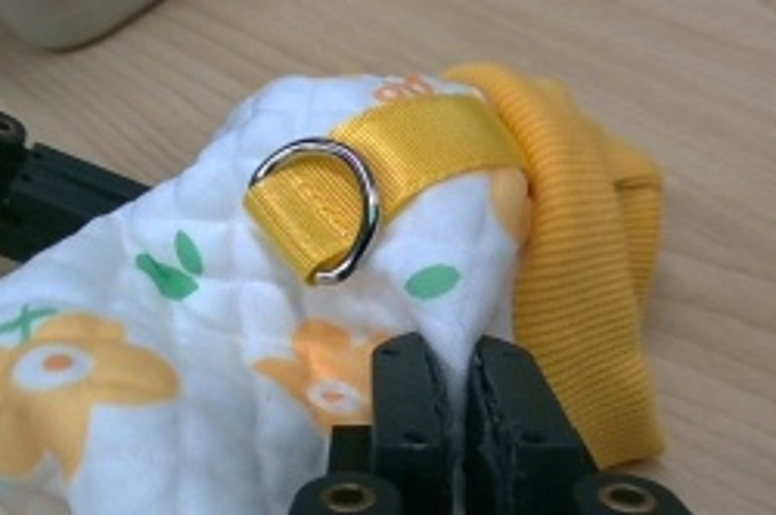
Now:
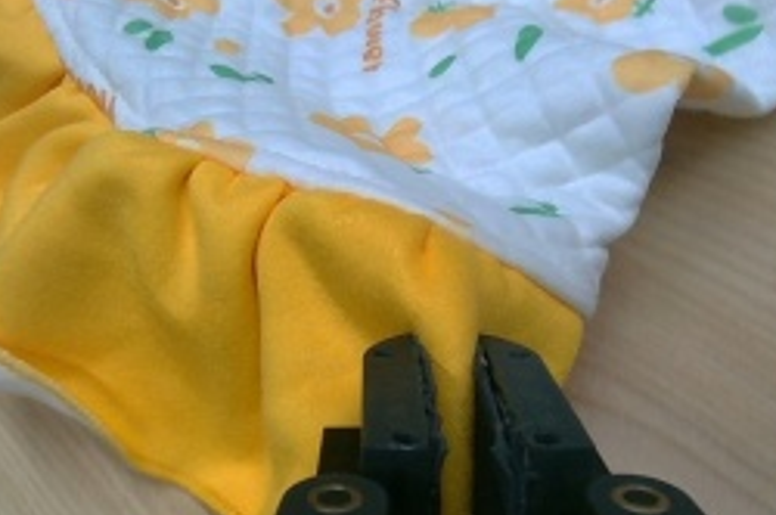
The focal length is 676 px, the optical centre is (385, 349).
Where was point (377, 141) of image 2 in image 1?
out of view
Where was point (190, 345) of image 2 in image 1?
out of view
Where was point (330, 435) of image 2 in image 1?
on the gripper
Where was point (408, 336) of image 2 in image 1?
moved
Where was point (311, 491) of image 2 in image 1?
on the gripper
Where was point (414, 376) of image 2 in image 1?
on the gripper
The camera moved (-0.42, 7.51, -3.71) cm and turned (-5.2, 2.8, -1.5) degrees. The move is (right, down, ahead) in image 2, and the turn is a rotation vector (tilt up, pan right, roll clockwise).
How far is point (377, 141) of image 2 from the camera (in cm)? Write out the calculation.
In image 1: out of view, so can't triangulate
Depth by eye ≈ 16.7 cm
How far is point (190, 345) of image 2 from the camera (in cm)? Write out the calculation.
In image 1: out of view, so can't triangulate
Depth by eye ≈ 12.3 cm
